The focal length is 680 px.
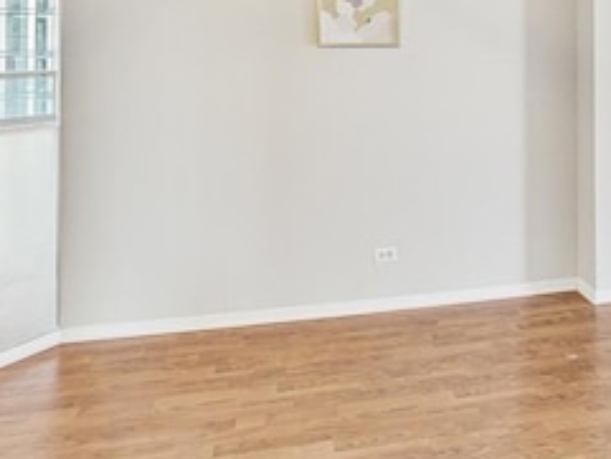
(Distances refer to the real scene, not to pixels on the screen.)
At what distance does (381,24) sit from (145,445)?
2.27 metres

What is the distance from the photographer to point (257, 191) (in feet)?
12.2

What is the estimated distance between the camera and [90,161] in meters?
3.60

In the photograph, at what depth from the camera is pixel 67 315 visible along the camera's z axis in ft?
12.2

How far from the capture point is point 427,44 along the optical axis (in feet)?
12.0

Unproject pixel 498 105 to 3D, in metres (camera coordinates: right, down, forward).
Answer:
(1.12, -0.72, 3.76)

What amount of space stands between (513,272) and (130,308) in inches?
82.5

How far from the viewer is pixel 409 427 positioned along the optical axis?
270cm

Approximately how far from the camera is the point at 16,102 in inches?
141

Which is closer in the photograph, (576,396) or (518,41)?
(576,396)

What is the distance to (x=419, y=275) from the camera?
3.88m

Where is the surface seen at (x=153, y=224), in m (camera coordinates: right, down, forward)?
(-0.74, -0.05, 3.69)

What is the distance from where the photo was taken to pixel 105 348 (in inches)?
143

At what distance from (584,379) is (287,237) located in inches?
65.4

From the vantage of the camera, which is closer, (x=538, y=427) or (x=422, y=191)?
(x=538, y=427)

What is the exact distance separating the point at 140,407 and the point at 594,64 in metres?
2.84

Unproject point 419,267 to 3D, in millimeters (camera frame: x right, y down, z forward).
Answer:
(665, 201, 3878)

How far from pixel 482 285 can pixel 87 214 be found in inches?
84.7

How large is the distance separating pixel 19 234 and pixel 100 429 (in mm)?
1247

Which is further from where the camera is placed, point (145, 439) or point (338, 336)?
point (338, 336)

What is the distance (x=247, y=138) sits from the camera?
12.0 ft
